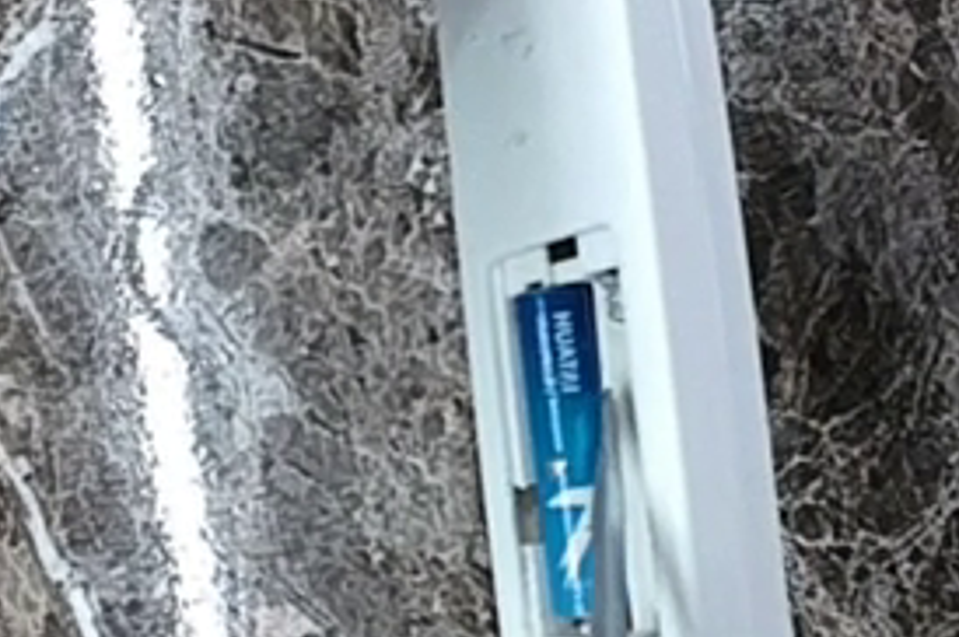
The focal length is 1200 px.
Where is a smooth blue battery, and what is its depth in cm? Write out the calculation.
Location: (554, 320)
Edge pixels: (553, 289), (586, 620)
Apparent size = √((586 - 553)² + (620 - 289)²) = 333 px
Real size ≈ 4.2 cm
Depth = focal length × real size / apparent size = 1200 × 4.2 / 333 = 15.1 cm
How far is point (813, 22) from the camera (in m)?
0.258
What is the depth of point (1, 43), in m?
0.264
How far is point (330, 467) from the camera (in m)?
0.261
